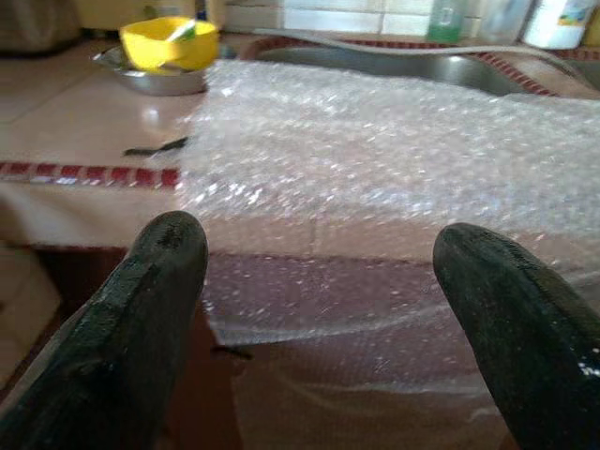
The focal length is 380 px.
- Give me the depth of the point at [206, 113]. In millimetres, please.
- Around 340 mm.
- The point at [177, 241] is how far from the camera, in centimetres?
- Roughly 8.7 cm from the viewpoint.
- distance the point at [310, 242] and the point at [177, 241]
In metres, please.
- Around 0.221 m.
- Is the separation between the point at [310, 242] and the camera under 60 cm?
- Yes.
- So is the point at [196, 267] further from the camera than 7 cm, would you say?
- Yes.
